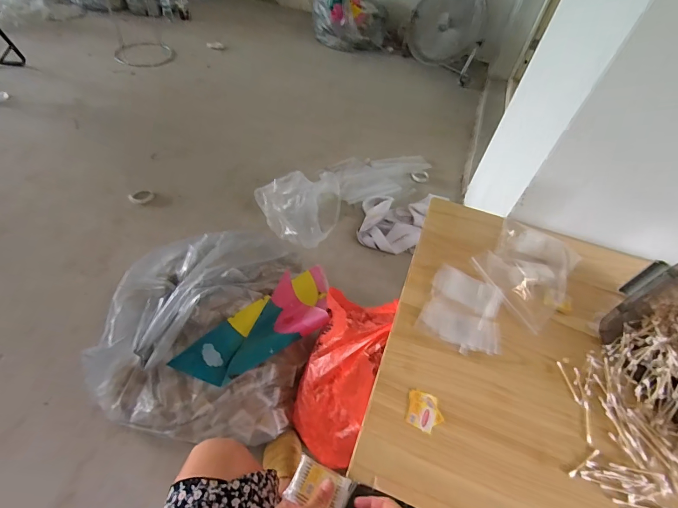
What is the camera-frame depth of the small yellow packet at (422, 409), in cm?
57.7
